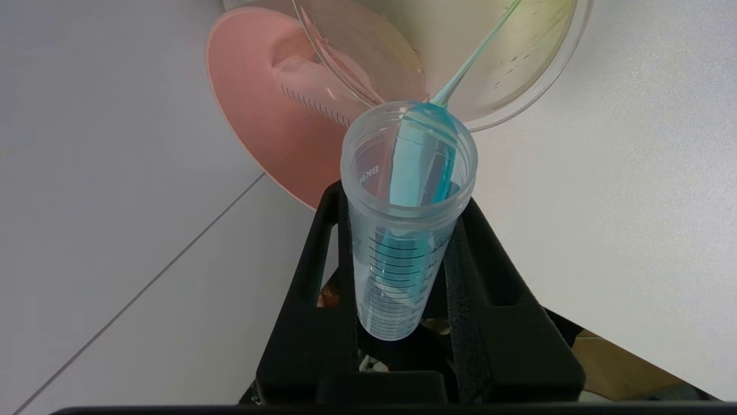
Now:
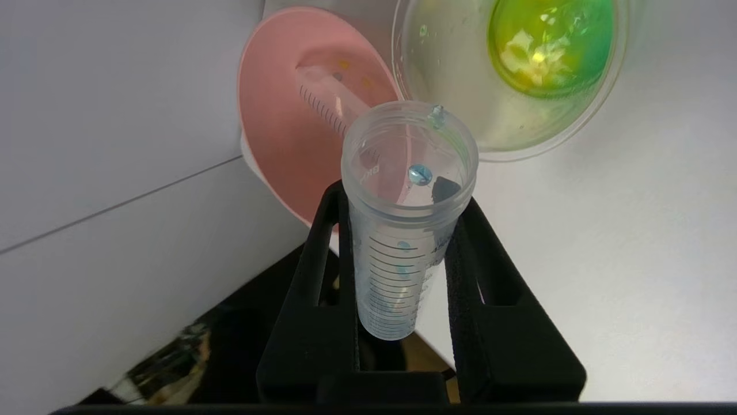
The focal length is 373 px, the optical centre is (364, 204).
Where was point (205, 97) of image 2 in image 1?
[210, 122]
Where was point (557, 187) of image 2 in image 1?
[605, 103]
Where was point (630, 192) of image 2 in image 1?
[712, 81]
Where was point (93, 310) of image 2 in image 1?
[197, 336]
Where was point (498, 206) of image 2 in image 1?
[540, 143]
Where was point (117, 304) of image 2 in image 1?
[216, 325]
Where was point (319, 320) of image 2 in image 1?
on the gripper
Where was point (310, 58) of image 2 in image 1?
[280, 50]
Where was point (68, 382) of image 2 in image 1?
[204, 395]
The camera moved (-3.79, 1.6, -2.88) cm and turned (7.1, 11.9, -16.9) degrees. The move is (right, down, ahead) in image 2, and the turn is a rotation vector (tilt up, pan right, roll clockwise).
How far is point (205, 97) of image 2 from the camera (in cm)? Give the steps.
Match in image 1: (210, 122)
Lens distortion: small
Without the rotation = (210, 122) rotated by (-7.1, -11.9, 16.9) degrees = (144, 107)
Parallax in x = 144 − 205 = -61 px
Pixels from centre = 144 − 364 = -220 px
Depth = (focal length × move right − pixels from centre × move ahead) ÷ parallax = (373 × (-3.79) − (-220) × (-2.88)) ÷ (-61) = (-1413.67 − 633.6) ÷ (-61) = -2047.27 ÷ (-61) = 33.6 cm
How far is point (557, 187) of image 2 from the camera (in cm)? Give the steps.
Match in image 1: (605, 103)
Lens distortion: small
Without the rotation = (605, 103) rotated by (-7.1, -11.9, 16.9) degrees = (515, 213)
Parallax in x = 515 − 557 = -42 px
Pixels from centre = 515 − 364 = 151 px
Depth = (focal length × move right − pixels from centre × move ahead) ÷ parallax = (373 × (-3.79) − 151 × (-2.88)) ÷ (-42) = (-1413.67 − (-434.88)) ÷ (-42) = -978.79 ÷ (-42) = 23.3 cm
